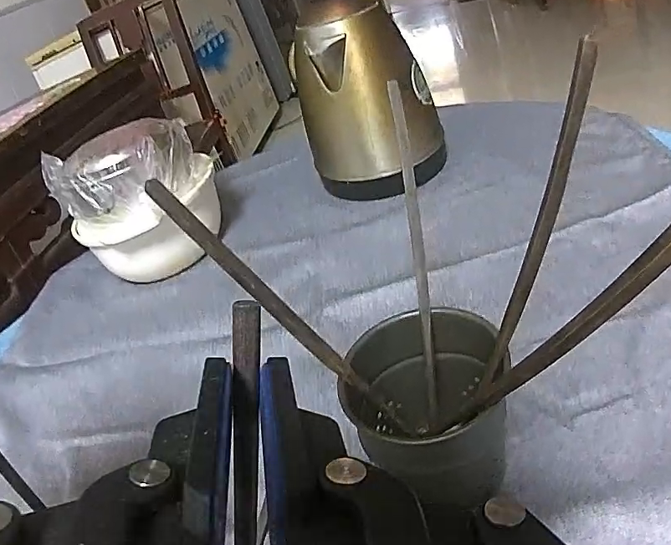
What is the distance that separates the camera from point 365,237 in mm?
511

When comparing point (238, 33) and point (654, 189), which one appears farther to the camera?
point (238, 33)

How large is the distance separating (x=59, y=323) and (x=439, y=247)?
16.72 inches

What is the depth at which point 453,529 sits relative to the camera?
7.5cm

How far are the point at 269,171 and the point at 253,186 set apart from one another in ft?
0.127

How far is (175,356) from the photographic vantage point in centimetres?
44.2

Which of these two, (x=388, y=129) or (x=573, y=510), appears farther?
(x=388, y=129)

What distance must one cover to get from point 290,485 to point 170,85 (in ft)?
5.551

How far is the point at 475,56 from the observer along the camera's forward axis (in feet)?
8.967

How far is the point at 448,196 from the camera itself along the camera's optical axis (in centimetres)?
52.5

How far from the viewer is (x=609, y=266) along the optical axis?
0.378 meters

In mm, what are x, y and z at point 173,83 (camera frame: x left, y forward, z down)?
(524, 1565, -631)

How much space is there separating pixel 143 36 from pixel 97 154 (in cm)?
123.6

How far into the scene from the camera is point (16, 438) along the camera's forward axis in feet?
1.291

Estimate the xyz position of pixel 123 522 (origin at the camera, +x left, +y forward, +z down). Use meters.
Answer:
(0.030, 0.066, 0.038)

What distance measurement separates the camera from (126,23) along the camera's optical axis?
1448 mm

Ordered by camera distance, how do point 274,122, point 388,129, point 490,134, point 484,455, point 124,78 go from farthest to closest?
1. point 274,122
2. point 124,78
3. point 490,134
4. point 388,129
5. point 484,455

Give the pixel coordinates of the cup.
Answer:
[427,427]
